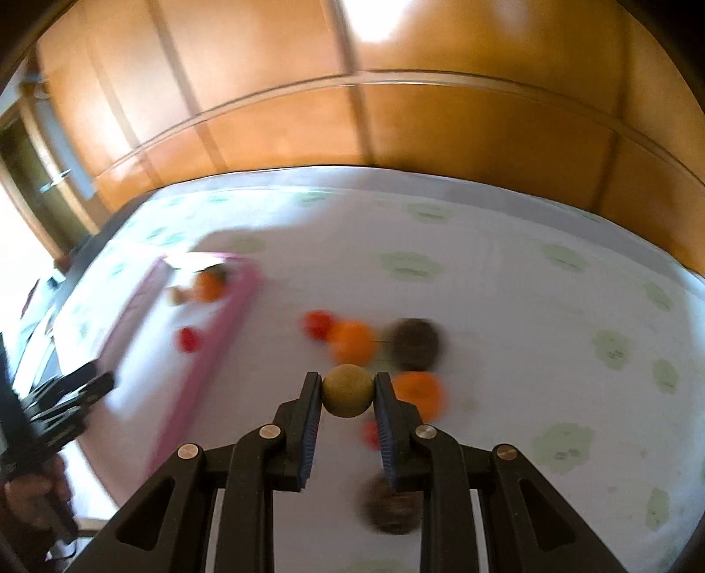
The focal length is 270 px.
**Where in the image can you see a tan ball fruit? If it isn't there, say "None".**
<347, 396>

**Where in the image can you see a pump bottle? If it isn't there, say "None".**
None

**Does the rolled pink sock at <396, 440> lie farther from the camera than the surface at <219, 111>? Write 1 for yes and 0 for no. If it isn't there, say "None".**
None

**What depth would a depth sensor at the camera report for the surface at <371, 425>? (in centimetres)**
17.5 centimetres.

